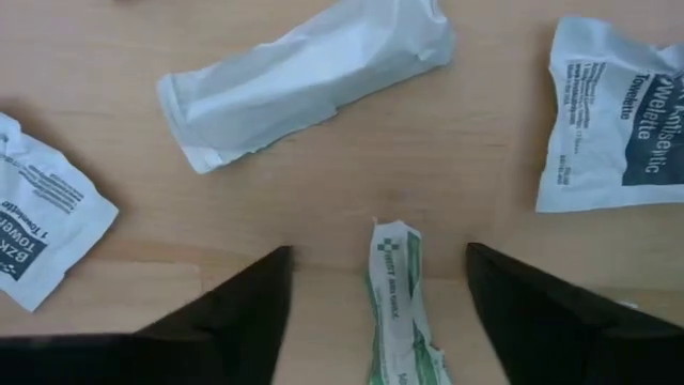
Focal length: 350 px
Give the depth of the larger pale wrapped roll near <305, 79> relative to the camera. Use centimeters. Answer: 9.3
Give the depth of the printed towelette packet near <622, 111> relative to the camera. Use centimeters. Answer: 9.0
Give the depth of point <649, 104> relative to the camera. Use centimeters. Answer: 8.9
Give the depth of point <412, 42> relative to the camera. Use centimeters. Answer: 8.9
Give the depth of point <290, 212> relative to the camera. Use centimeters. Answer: 10.5
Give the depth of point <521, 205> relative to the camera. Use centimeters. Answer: 10.2
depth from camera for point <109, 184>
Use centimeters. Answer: 10.5
